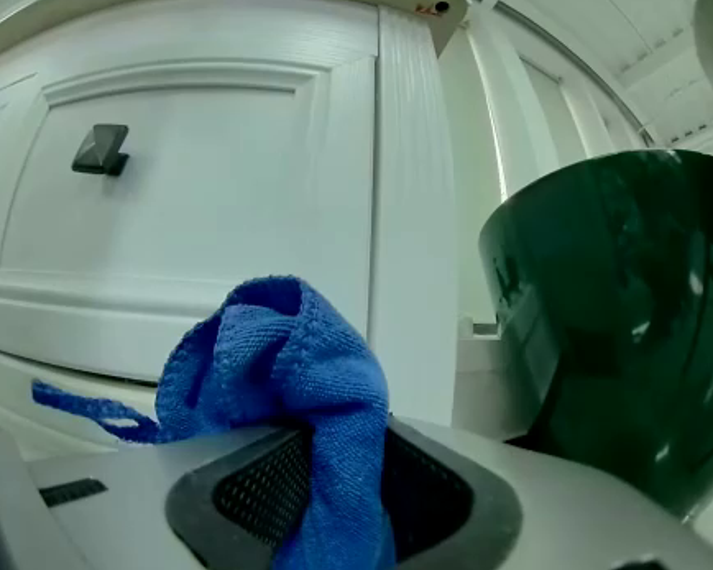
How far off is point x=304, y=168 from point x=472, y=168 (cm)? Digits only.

129.9

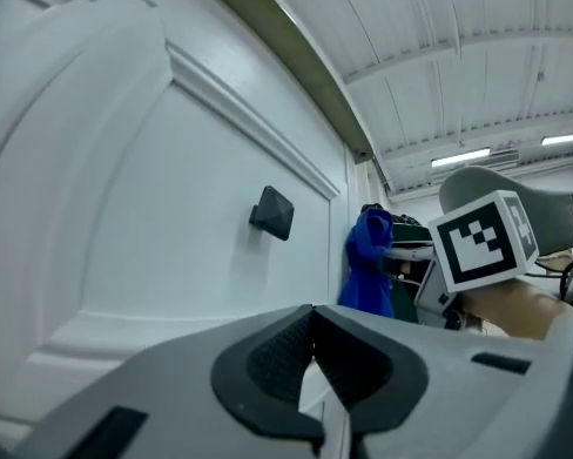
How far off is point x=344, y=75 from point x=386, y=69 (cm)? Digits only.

57.0

